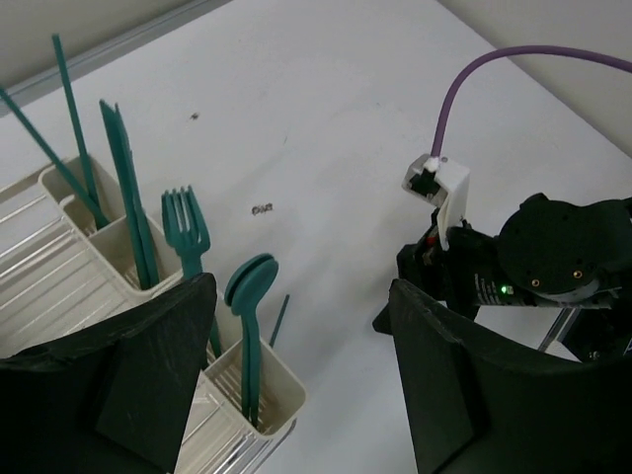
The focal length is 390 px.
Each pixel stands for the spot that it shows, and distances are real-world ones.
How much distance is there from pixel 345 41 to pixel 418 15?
0.565ft

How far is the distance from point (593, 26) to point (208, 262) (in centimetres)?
68.5

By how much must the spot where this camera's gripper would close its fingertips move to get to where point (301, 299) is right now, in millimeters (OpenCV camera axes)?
(-11, 56, 325)

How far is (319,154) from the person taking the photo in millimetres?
557

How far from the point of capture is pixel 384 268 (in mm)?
510

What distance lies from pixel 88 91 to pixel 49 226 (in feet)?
0.670

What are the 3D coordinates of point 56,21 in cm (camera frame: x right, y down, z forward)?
(-34.4, -29.1, 50.9)

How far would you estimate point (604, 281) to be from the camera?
0.256m

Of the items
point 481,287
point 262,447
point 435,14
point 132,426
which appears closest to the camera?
point 132,426

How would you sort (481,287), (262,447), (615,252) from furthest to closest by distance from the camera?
1. (262,447)
2. (481,287)
3. (615,252)

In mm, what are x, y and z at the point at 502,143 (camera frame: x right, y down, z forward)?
(305, -158, 630)

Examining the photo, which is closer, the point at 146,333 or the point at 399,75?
the point at 146,333

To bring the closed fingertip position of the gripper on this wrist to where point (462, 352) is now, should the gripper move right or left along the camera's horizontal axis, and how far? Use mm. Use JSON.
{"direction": "right", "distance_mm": 35}

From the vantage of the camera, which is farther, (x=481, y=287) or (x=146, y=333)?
(x=481, y=287)

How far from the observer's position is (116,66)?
550 mm

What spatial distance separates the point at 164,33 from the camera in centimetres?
59.1

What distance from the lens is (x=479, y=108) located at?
0.650 metres

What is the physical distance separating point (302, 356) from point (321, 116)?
1.148 feet

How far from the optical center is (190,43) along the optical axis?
0.589m

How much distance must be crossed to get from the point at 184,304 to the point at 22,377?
0.063 metres

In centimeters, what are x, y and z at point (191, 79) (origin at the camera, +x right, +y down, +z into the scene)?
(-18.3, -23.6, 56.5)

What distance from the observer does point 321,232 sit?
51.2 cm

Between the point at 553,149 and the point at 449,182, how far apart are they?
1.491 feet

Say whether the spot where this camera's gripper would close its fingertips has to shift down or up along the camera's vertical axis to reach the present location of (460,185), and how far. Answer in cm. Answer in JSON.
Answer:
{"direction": "up", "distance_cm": 6.3}

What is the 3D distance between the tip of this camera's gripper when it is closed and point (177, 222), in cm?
12.8

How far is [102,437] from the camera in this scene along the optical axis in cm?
7.4

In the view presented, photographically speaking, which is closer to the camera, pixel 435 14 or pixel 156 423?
pixel 156 423
